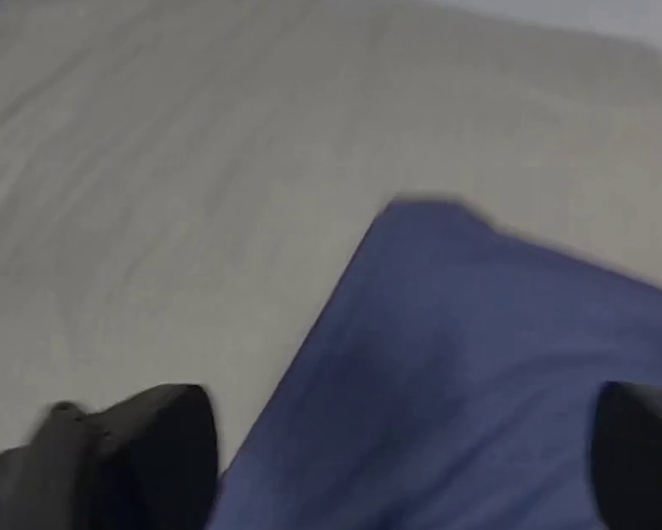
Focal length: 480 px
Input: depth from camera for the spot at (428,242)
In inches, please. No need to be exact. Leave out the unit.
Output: 18
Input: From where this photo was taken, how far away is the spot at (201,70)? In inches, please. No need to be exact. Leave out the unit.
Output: 25
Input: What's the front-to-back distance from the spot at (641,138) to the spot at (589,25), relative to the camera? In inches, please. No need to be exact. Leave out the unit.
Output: 12
